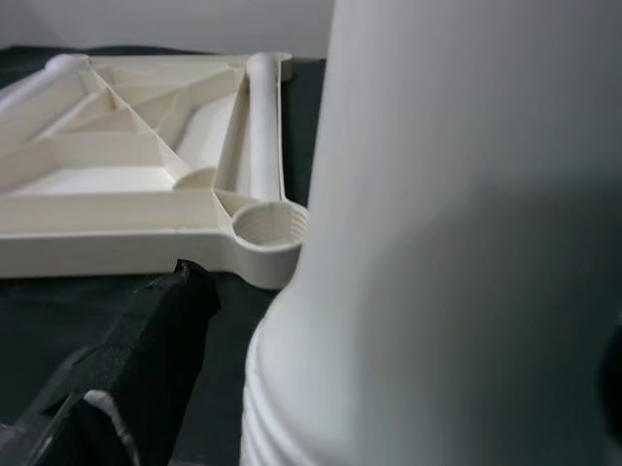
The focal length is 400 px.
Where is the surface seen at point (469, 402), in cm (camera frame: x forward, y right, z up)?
(6.9, 2.7, -3.0)

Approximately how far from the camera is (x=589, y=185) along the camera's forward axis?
0.096 metres

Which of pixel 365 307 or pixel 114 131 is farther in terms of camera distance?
pixel 114 131

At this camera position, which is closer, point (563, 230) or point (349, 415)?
point (349, 415)

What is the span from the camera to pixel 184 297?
0.082m

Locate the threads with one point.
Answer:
(283, 427)

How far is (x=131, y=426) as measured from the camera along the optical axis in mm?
61

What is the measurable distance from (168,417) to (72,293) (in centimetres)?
23.1

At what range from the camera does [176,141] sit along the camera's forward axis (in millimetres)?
427

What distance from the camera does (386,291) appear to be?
0.087m

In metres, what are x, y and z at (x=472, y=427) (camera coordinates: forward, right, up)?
(0.065, 0.026, -0.032)

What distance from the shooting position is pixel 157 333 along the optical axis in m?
0.070

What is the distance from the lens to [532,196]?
0.328 ft

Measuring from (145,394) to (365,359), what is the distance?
0.173ft

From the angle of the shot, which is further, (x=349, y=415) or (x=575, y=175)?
(x=575, y=175)

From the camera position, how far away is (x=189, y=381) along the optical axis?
0.081 meters

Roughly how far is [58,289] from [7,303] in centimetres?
3.0

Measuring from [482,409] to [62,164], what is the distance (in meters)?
0.442
